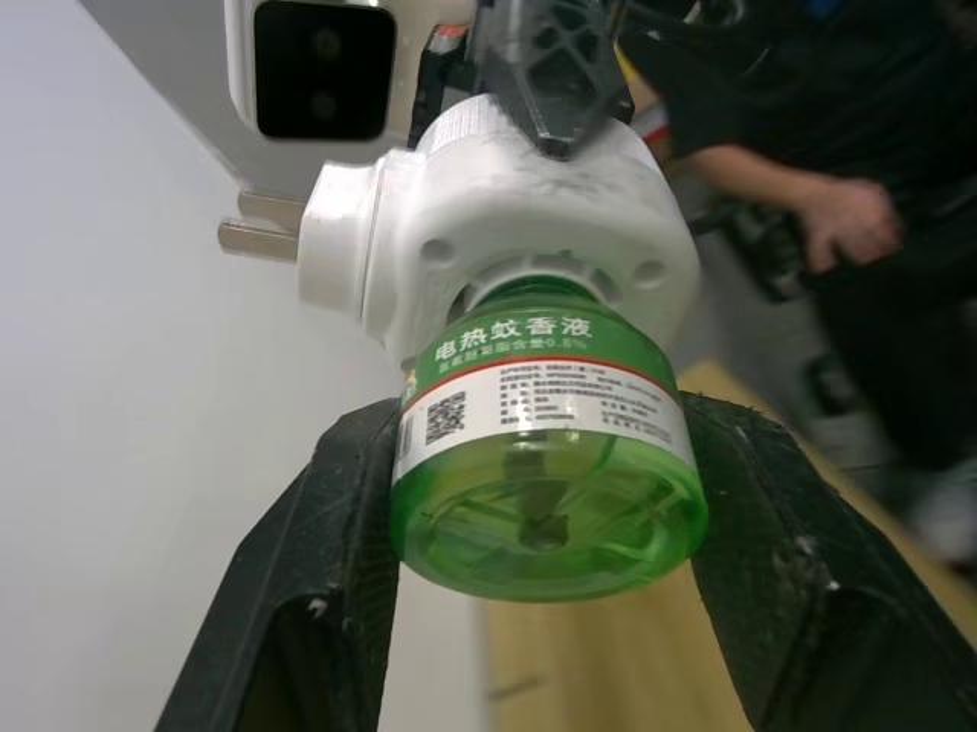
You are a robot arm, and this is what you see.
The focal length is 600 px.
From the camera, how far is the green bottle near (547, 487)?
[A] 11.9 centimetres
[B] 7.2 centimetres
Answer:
[B] 7.2 centimetres
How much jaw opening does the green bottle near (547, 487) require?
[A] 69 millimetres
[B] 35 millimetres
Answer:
[B] 35 millimetres
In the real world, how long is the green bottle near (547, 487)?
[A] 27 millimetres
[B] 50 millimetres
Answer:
[B] 50 millimetres
